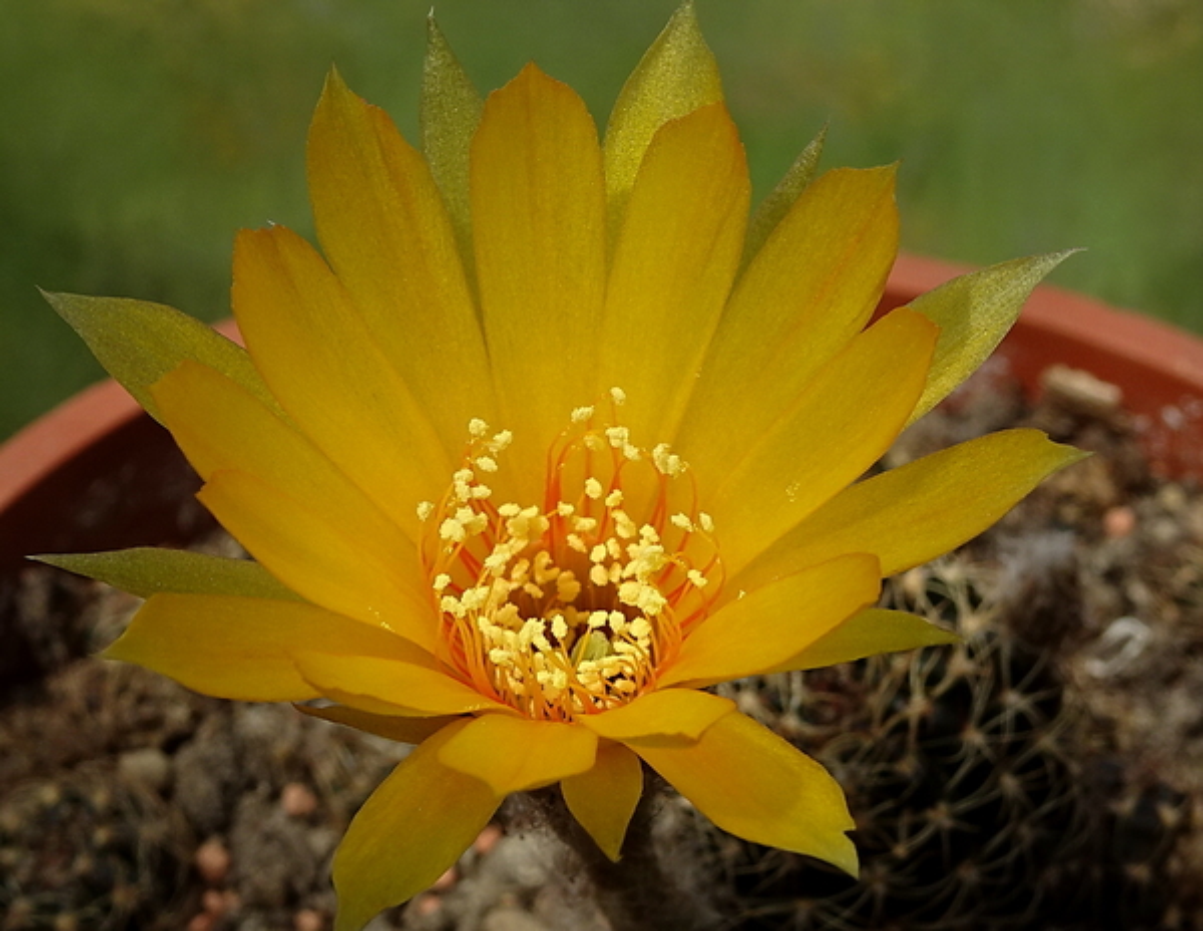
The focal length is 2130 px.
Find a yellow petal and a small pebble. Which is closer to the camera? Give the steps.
Yellow petal: at (540, 253), depth ≈ 11.4 cm
Small pebble: at (1081, 392), depth ≈ 17.2 cm
Comparison: 11.4 < 17.2
Closer to the camera: yellow petal
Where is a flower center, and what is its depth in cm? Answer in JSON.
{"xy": [568, 570], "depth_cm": 12.5}
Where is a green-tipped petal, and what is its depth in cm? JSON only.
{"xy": [399, 255], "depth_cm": 11.2}
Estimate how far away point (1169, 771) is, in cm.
15.4
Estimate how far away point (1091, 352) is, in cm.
17.1
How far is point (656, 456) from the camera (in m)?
0.117
